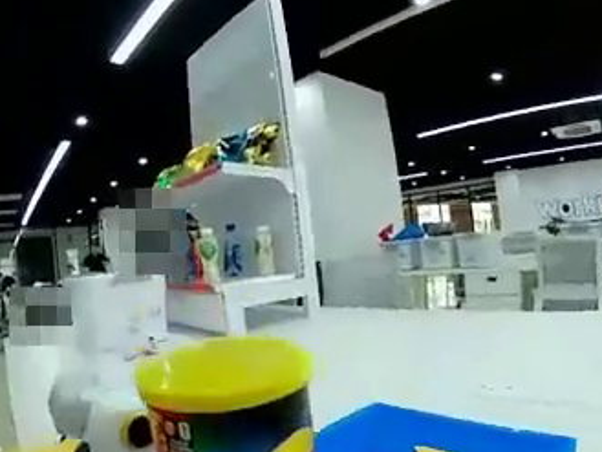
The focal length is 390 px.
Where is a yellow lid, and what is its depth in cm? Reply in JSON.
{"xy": [222, 374], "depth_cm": 13.3}
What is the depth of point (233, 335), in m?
1.145
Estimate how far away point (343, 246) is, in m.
2.906
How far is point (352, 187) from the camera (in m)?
3.054
